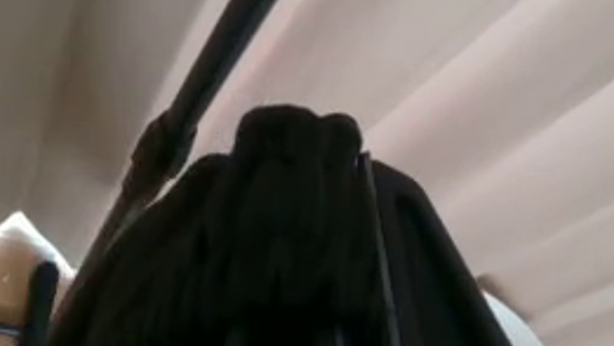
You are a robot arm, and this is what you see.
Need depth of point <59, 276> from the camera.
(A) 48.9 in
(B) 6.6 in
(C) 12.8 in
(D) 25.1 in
A
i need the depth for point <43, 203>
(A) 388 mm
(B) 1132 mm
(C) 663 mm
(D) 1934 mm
B
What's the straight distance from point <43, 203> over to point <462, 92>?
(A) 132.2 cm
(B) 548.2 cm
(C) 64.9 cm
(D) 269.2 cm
C
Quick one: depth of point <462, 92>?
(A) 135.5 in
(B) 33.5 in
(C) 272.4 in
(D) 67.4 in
B
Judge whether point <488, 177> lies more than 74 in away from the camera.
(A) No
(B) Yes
A
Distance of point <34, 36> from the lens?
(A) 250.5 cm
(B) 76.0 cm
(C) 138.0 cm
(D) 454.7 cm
B
